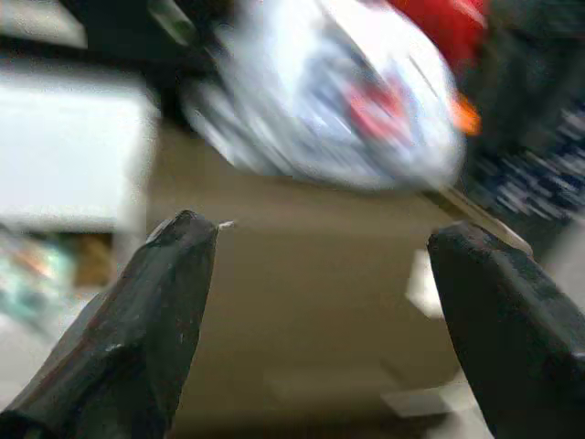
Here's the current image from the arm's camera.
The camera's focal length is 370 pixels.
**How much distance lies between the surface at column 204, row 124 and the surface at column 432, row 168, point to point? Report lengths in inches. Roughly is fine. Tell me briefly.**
~10 inches

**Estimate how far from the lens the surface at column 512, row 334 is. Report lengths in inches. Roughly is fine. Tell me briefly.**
3 inches.

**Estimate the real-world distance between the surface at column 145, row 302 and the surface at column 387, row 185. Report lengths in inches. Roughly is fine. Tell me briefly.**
About 15 inches.

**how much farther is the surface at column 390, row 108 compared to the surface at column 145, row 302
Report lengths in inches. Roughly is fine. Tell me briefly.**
The surface at column 390, row 108 is 13 inches farther back.

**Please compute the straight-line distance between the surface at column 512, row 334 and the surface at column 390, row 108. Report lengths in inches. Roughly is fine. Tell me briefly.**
roughly 14 inches

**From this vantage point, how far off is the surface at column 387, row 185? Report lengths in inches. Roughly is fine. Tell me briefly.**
It's about 17 inches away.

